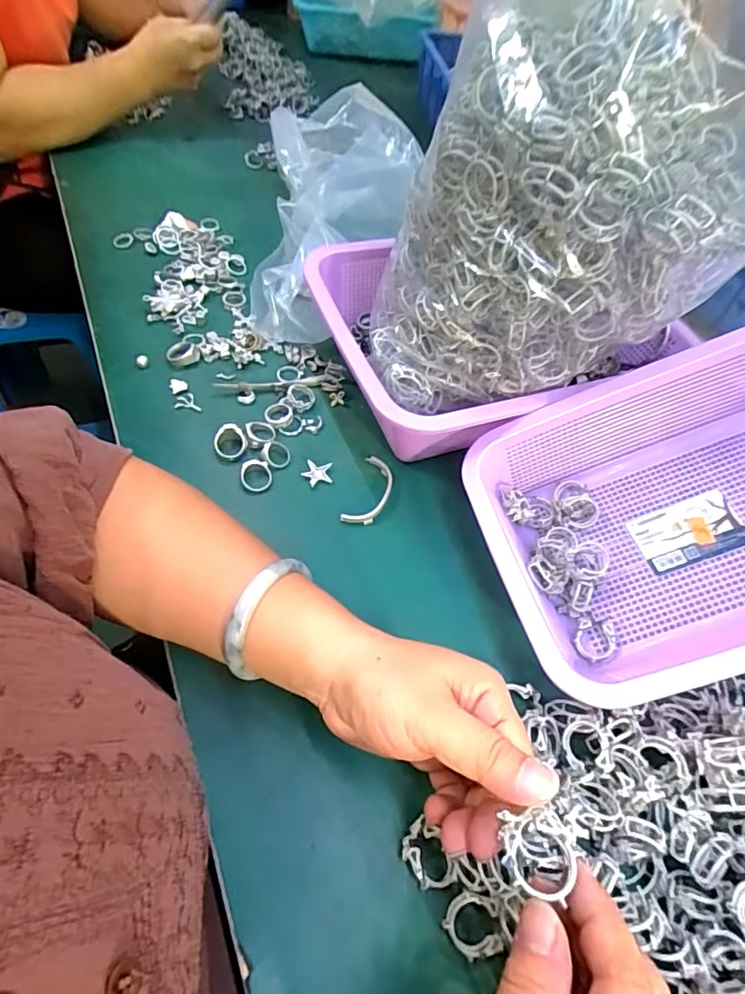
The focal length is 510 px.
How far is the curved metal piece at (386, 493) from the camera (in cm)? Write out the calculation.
Edges: (382, 459), (351, 525)
Actual size ≈ 5.6 cm
Size in pixels = √((382 − 351)² + (525 − 459)²) = 73 px
Distance = focal length × actual size ÷ size in pixels = 510 × 5.6 ÷ 73 = 39.1 cm
